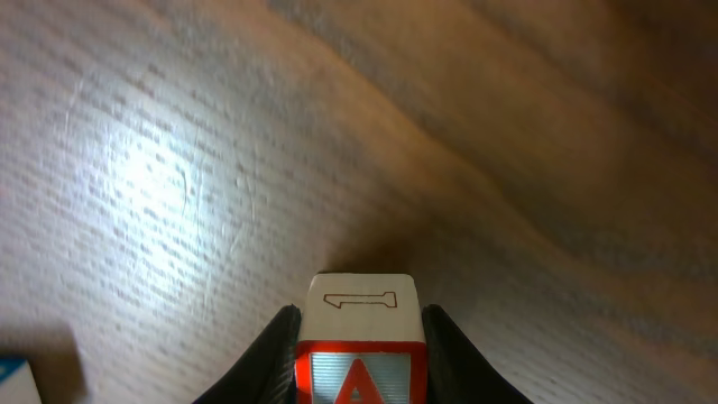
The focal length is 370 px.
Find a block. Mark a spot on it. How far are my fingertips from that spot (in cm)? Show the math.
Where the fingertips would meet: pixel (354, 334), depth ≈ 9.5 cm
Block: pixel (360, 365), depth ≈ 7.5 cm
Ahead = object depth - fingertip depth = 7.5 - 9.5 = -2.0 cm
Right of the fingertips ≈ 0.1 cm
Down from the fingertips ≈ -0.1 cm
Distance = √(ahead² + right² + down²) = √((-2.0)² + 0.1² + (-0.1)²) = 2.0 cm
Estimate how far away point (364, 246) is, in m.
0.11
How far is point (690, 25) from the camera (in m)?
0.09
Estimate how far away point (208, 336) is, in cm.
11.7
